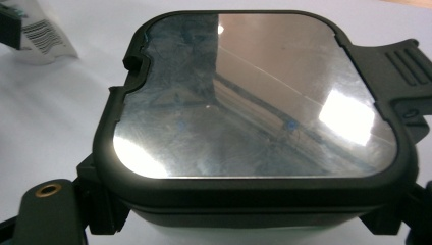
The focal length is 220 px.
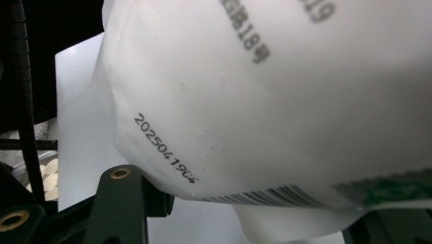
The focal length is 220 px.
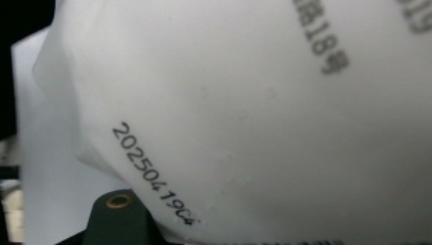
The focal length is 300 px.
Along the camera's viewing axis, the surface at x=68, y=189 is 6.8 in out.
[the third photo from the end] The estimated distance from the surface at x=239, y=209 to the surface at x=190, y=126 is 1.2 in.
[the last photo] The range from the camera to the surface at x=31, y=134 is 8.5 in.
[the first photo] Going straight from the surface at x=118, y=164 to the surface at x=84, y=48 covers 9.8 in.
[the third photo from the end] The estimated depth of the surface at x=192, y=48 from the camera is 3.7 in.
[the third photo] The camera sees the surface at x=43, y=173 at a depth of 7.4 in.
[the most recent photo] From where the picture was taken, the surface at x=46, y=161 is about 7.6 in away.
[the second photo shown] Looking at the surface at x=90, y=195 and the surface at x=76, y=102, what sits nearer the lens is the surface at x=90, y=195.
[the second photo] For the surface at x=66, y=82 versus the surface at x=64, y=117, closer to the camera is the surface at x=64, y=117.
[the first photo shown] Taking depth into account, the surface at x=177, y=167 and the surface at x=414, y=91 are 3.4 in apart.
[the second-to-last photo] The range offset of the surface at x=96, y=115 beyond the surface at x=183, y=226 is 3.0 in.
